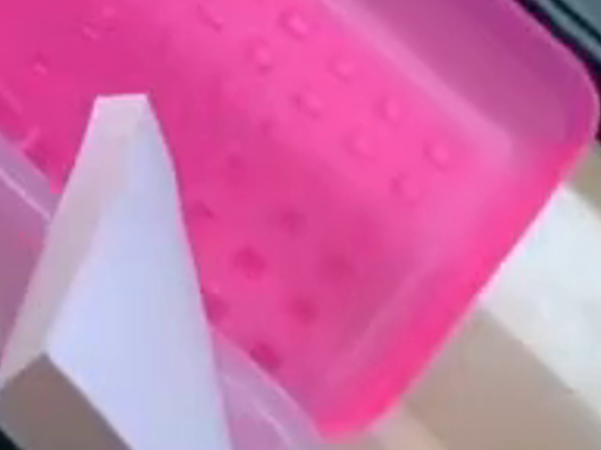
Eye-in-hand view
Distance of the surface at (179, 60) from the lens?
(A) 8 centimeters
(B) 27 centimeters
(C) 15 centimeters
(B)

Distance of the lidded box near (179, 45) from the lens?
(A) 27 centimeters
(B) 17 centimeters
(A)

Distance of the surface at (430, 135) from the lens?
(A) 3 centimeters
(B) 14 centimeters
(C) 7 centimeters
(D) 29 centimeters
(D)

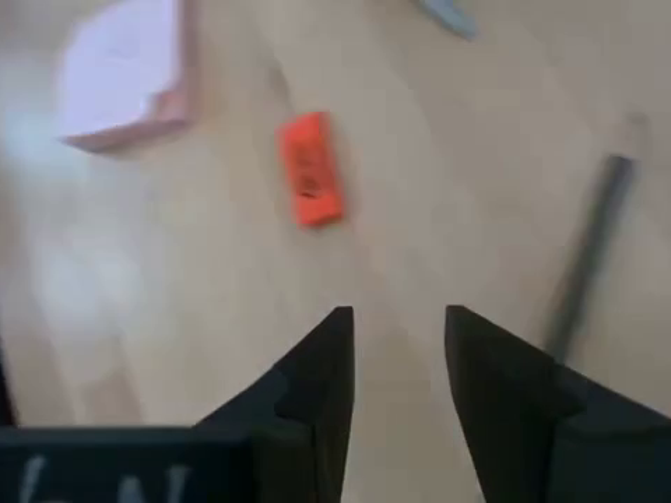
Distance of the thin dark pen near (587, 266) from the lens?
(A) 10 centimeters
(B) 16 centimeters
(B)

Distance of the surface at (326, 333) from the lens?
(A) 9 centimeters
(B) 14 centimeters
(A)

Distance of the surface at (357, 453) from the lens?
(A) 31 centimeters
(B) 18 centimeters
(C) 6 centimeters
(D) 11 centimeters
(B)

